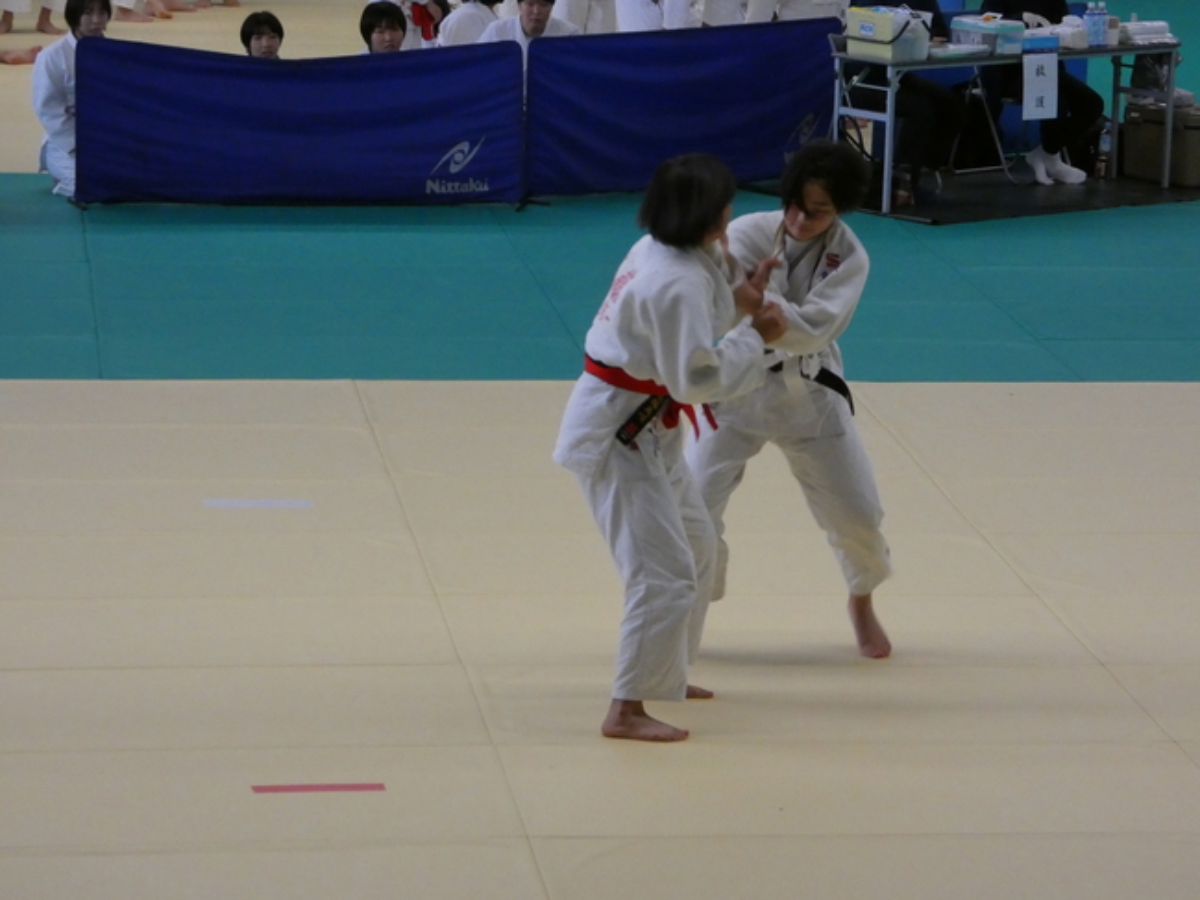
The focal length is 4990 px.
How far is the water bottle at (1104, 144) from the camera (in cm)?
2422.6
